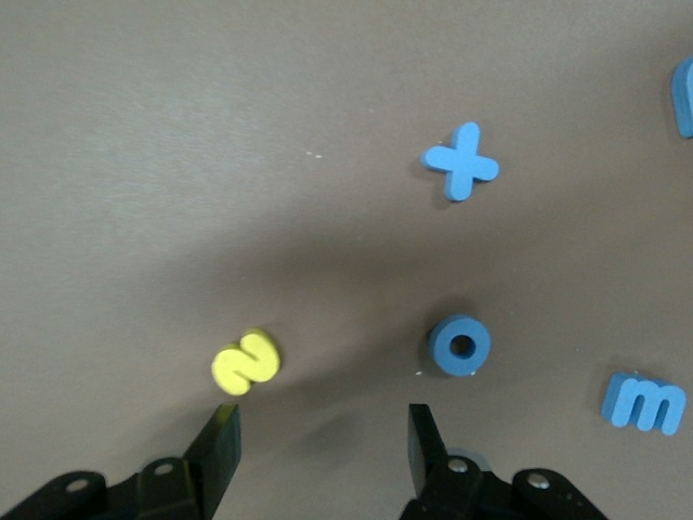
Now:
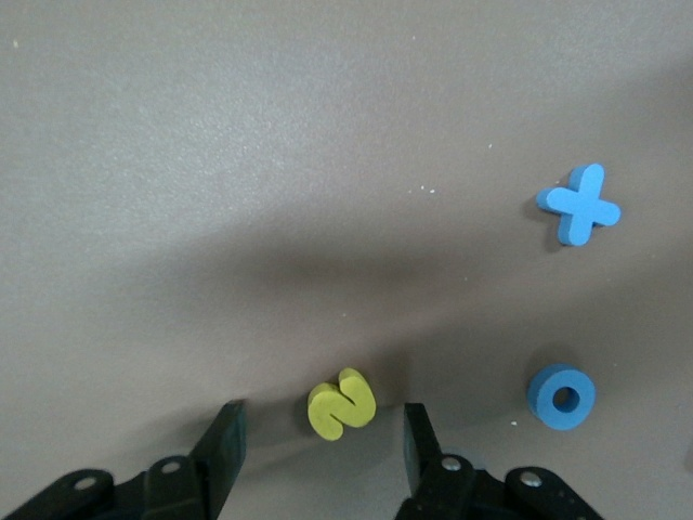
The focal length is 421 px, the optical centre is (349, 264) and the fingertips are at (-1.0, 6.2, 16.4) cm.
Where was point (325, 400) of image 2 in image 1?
[229, 358]
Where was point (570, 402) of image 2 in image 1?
[467, 349]
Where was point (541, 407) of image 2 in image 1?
[439, 356]
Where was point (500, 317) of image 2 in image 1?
[397, 274]
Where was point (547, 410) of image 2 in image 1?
[445, 357]
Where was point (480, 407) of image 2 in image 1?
[385, 360]
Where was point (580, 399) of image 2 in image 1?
[477, 345]
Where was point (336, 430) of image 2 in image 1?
[241, 385]
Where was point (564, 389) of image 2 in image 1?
[460, 337]
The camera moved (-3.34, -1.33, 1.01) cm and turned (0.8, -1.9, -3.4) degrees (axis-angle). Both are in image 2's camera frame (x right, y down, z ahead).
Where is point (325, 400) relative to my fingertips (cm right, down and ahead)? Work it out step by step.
Match in image 1: (229, 358)
Lens distortion: small
Corrected for the turn = (229, 358) rotated by (-0.8, 1.9, 3.4) degrees = (238, 356)
Shift in x = 238 - 325 = -87 px
Pixels from centre = 238 - 349 = -111 px
Depth = (focal length × move right - pixels from centre × move ahead) / shift = (421 × (-3.34) - (-111) × 1.01) / (-87) = (-1406.14 - (-112.11)) / (-87) = -1294.03 / (-87) = 14.9 cm
Right of the camera = (x - centre x) × depth / focal length = (325 - 349) × 14.9 / 421 = -0.8 cm
Down from the camera = (y - centre y) × depth / focal length = (400 - 264) × 14.9 / 421 = 4.8 cm
From the fingertips = (right, down, depth) - fingertips = (-0.8, 4.8, 14.9) - (-1.0, 6.2, 16.4) = (0.2, -1.4, -1.5) cm
Between the fingers? maybe
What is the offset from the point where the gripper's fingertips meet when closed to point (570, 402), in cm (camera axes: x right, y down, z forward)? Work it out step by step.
Match in image 1: (467, 349)
Lens distortion: small
Corrected for the turn = (467, 349) rotated by (-0.8, 1.9, 3.4) degrees = (477, 363)
Shift in x = 477 - 570 = -93 px
Pixels from centre = 477 - 349 = 128 px
Depth = (focal length × move right - pixels from centre × move ahead) / shift = (421 × (-3.34) - 128 × 1.01) / (-93) = (-1406.14 - 129.28) / (-93) = -1535.42 / (-93) = 16.5 cm
Right of the camera = (x - centre x) × depth / focal length = (570 - 349) × 16.5 / 421 = 8.7 cm
Down from the camera = (y - centre y) × depth / focal length = (402 - 264) × 16.5 / 421 = 5.4 cm
From the fingertips = (right, down, depth) - fingertips = (8.7, 5.4, 16.5) - (-1.0, 6.2, 16.4) = (9.7, -0.8, 0.1) cm
Between the fingers? no
